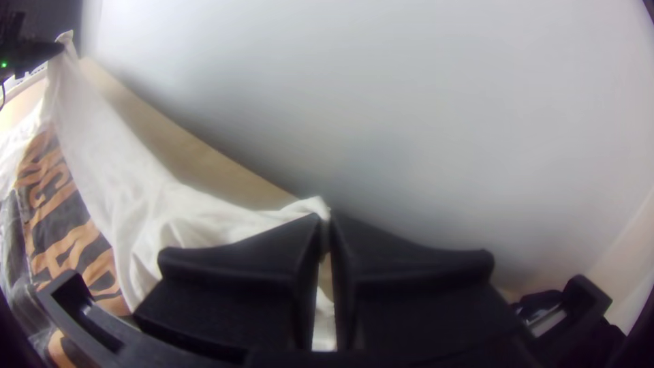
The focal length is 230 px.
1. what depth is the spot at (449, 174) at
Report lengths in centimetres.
Approximately 28.9 cm.
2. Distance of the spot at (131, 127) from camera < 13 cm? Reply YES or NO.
NO
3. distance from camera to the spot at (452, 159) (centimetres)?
Somewhere near 27.9 cm.
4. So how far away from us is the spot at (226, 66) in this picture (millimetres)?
Somewhere near 336 mm.
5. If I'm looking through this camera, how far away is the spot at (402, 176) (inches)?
12.4 in, roughly.
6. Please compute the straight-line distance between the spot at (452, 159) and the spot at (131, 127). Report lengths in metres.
Straight line: 0.435 m.
